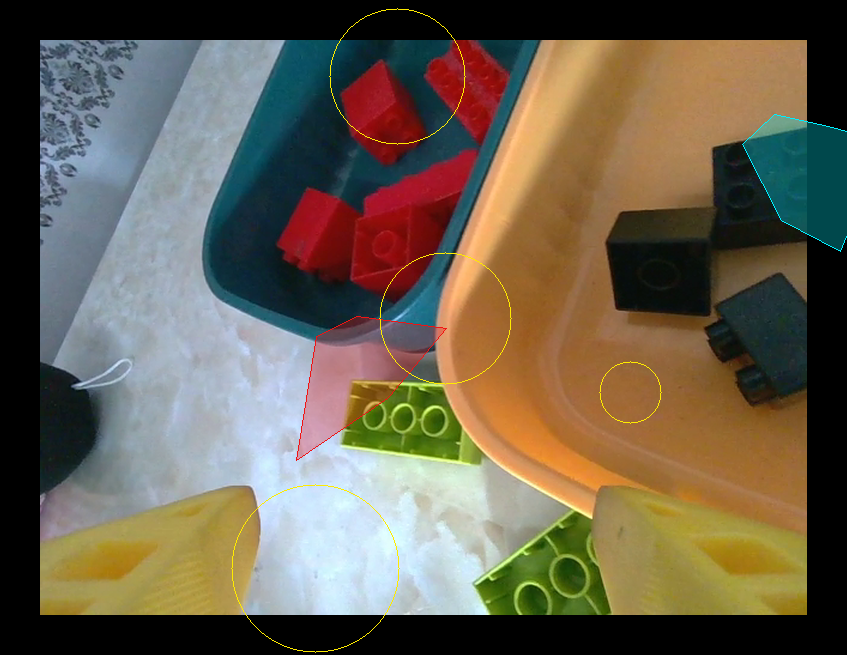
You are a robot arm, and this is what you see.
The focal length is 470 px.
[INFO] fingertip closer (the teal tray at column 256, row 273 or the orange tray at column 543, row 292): the orange tray
